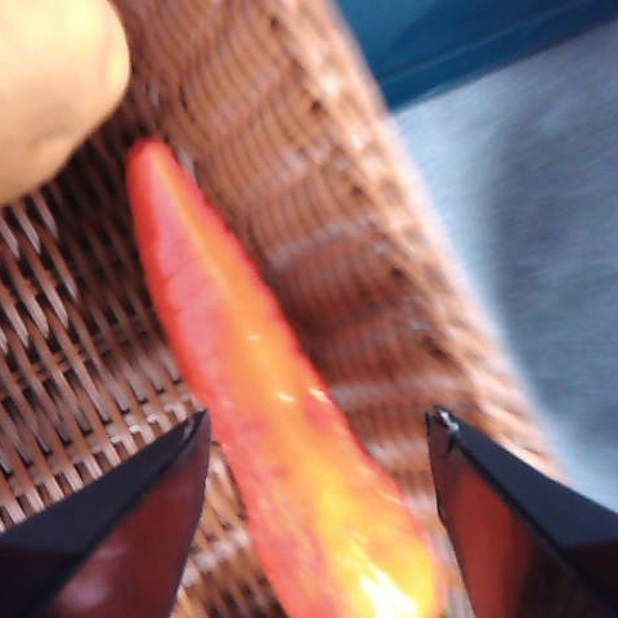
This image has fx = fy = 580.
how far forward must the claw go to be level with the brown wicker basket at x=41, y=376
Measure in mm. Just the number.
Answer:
32
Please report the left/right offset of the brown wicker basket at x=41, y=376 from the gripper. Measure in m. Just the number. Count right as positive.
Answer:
-0.078
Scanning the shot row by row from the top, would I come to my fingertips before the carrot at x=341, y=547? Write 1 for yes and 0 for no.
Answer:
1
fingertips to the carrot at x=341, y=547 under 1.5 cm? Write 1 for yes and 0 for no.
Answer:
0
